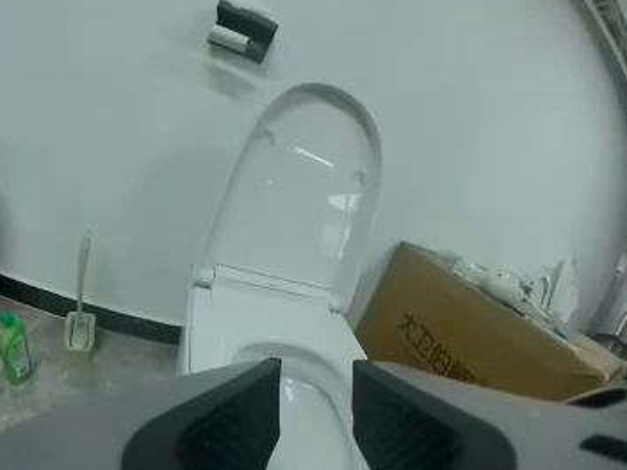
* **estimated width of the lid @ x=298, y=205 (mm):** 357
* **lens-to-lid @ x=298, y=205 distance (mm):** 637
